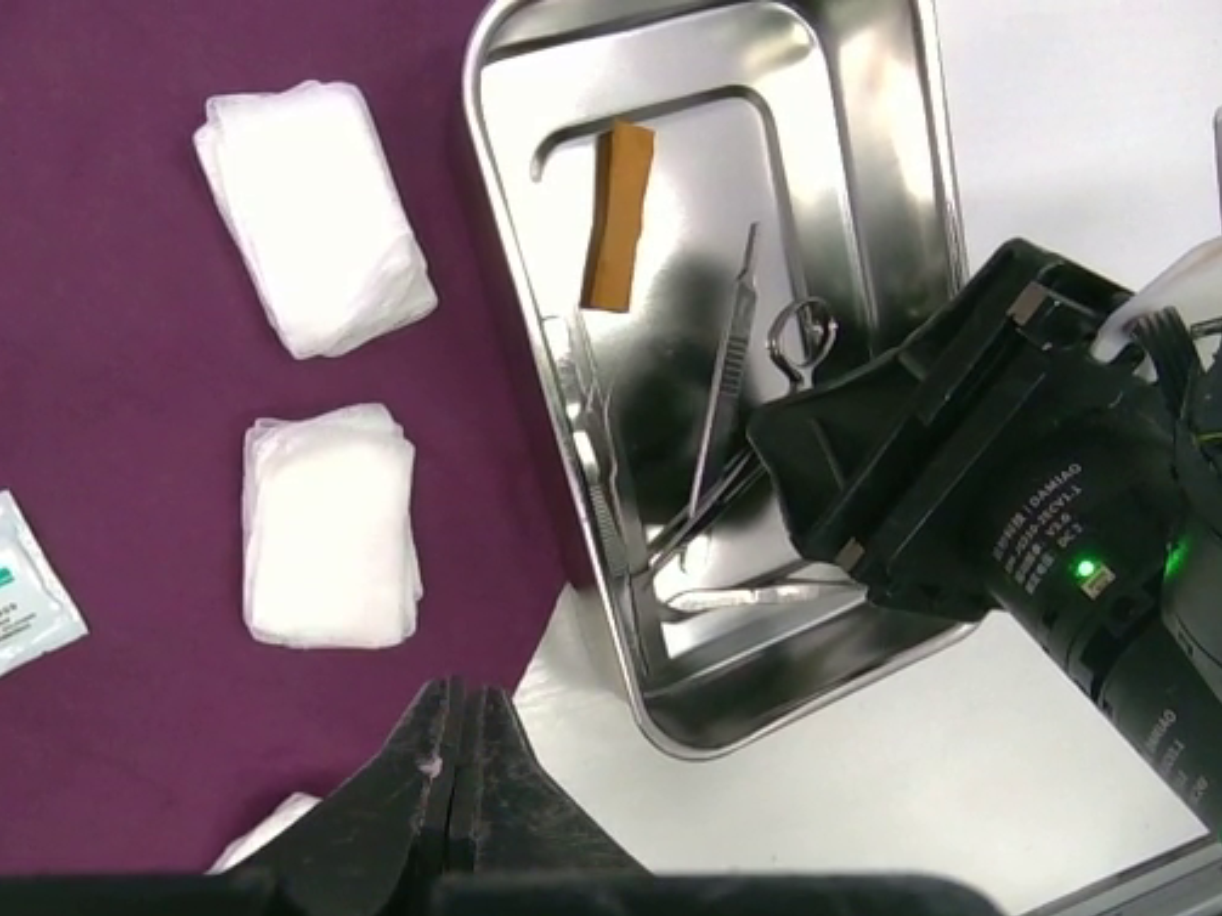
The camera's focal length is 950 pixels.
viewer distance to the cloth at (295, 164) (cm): 27
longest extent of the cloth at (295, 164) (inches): 3
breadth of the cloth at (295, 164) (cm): 5
